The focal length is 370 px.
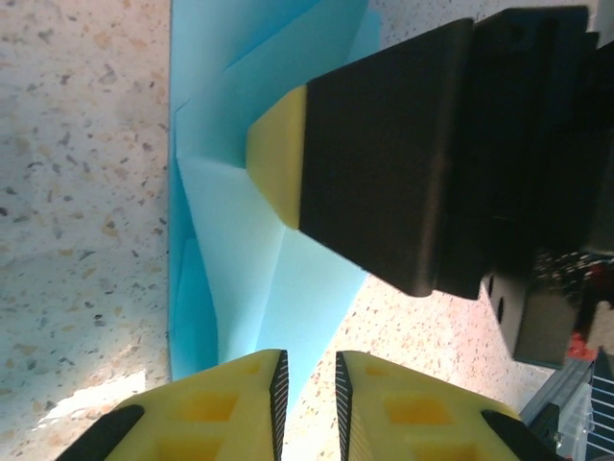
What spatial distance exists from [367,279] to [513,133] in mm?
115

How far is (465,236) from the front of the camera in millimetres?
75

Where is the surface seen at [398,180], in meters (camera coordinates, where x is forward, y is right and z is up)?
(0.072, 0.018, 0.010)

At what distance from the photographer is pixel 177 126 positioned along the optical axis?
0.357 ft

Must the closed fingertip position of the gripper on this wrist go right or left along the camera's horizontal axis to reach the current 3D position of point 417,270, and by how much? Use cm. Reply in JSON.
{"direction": "right", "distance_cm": 2.1}

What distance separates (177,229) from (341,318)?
86 mm

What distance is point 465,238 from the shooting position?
75 millimetres

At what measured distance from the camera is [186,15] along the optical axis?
0.353 feet

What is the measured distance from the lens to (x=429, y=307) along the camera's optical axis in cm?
21.8

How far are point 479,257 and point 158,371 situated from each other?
0.312ft

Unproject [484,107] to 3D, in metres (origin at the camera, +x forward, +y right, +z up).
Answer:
(0.068, 0.032, 0.022)

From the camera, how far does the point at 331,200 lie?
8.4cm

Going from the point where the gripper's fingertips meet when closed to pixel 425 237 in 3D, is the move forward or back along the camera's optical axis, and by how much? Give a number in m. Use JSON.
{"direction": "back", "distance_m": 0.022}

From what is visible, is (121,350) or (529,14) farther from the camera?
(121,350)

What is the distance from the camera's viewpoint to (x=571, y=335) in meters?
0.068

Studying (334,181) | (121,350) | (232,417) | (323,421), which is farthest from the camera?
(323,421)

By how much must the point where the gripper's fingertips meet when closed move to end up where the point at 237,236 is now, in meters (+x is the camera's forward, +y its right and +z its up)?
(0.034, -0.025, 0.032)

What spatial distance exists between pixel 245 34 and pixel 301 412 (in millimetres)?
145

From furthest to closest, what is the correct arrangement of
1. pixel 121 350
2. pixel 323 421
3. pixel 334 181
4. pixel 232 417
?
1. pixel 323 421
2. pixel 121 350
3. pixel 334 181
4. pixel 232 417

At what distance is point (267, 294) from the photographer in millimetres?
138

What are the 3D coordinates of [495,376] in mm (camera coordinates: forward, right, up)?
(300, 153, -118)

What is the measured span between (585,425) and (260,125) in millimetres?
697

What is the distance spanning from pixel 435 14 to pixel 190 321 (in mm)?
191

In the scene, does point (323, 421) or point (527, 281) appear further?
point (323, 421)

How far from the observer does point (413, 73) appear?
6.6 centimetres

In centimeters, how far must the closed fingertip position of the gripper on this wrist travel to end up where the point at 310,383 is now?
7.1

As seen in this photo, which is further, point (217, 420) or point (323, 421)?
point (323, 421)
